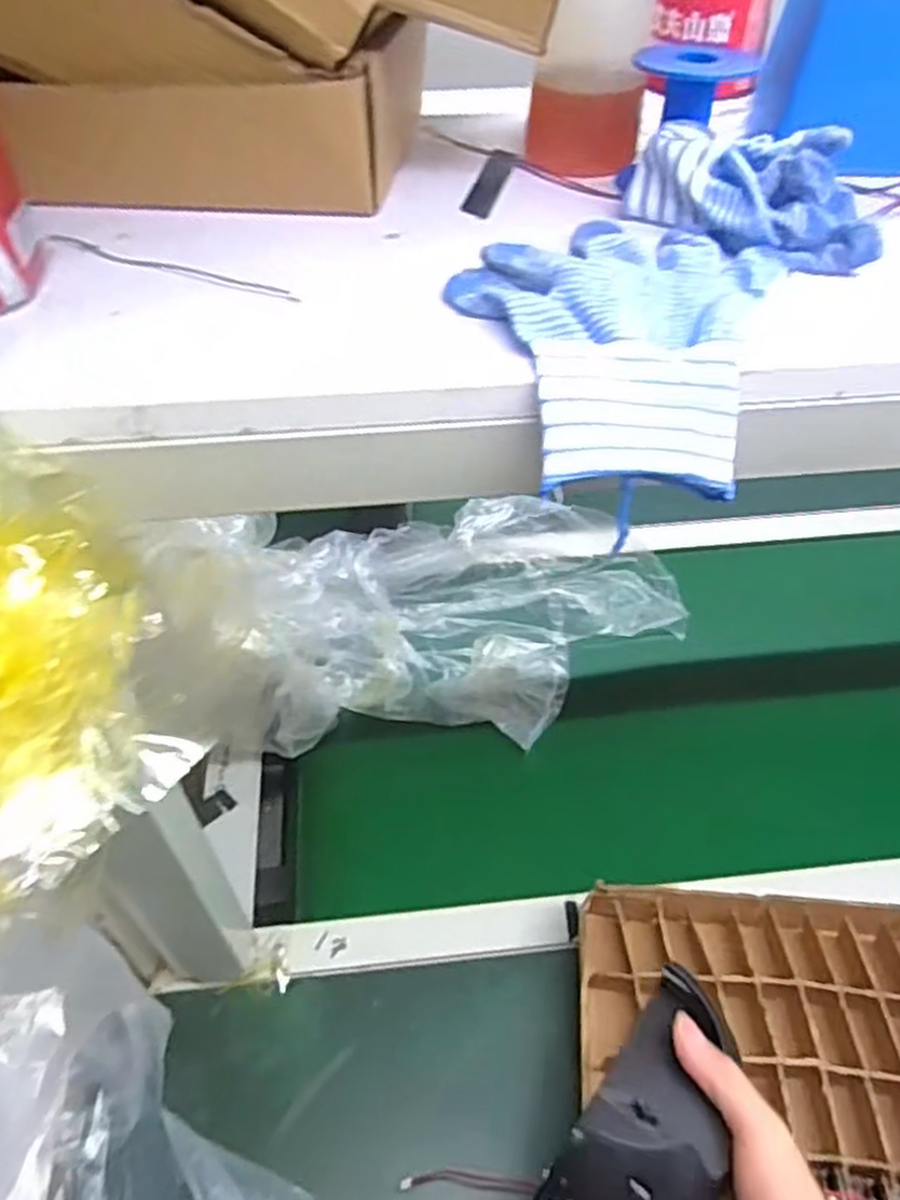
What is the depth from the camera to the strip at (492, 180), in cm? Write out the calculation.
Opposite edges: (507, 152), (472, 216)
True size across the view ~ 4.2 cm
Size in the image = sqrt((507 - 472)**2 + (216 - 152)**2) = 73 px
Focal length ~ 800 px
Depth = focal length * true size / size in the image = 800 * 4.2 / 73 = 46.0 cm
